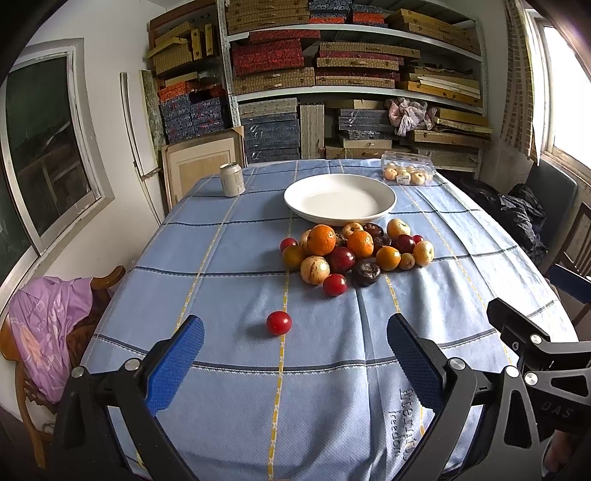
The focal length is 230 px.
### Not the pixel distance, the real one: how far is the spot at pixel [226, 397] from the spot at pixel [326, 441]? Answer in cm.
About 11.9 cm.

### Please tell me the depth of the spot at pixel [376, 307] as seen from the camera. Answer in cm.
29.4 cm from the camera.

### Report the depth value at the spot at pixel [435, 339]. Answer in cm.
23.6 cm, roughly.

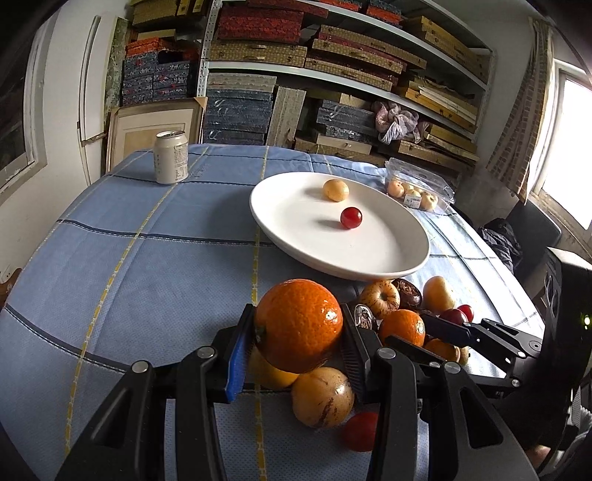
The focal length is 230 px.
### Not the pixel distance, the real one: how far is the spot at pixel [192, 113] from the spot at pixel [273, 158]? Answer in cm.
About 86.3 cm.

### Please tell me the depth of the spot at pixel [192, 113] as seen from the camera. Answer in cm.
97.3 cm from the camera.

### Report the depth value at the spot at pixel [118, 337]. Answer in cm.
14.0 cm, roughly.

